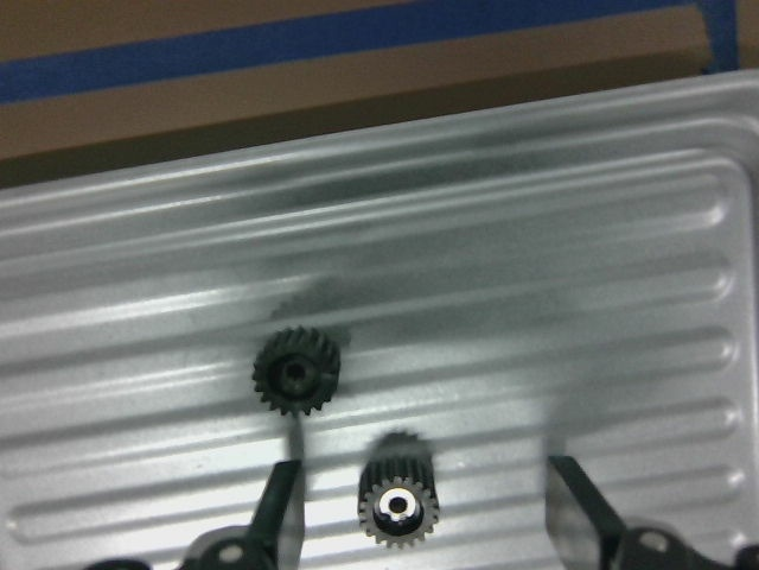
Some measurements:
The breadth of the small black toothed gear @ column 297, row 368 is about 0.021 m.
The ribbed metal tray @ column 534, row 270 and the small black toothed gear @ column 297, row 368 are 0.066 m apart.
